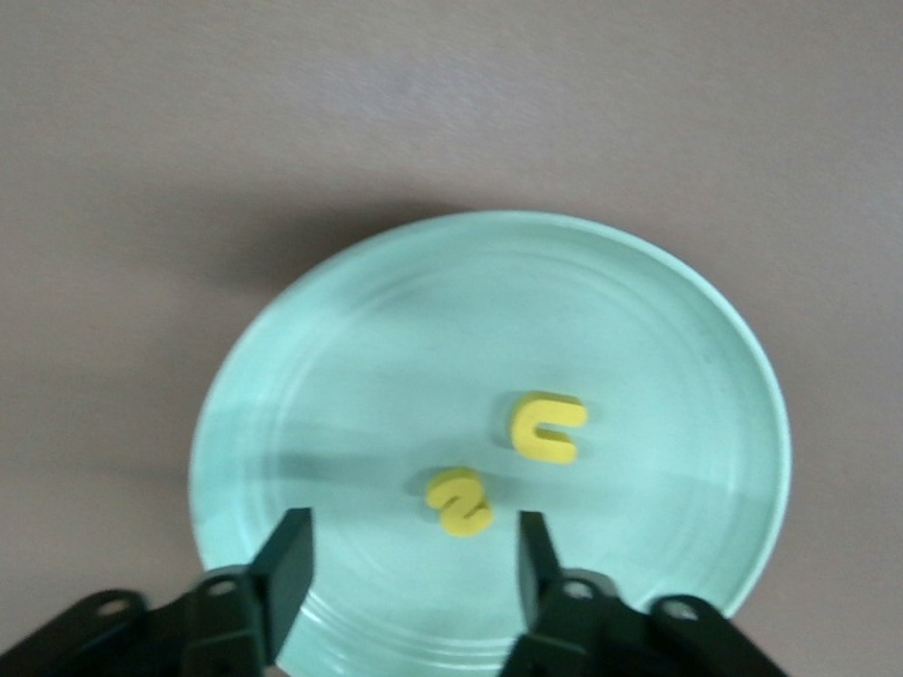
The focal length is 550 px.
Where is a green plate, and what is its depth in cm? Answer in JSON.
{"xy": [608, 326], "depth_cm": 18.4}
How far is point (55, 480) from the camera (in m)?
0.20
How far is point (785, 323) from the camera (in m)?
0.19
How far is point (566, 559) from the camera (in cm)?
21.4
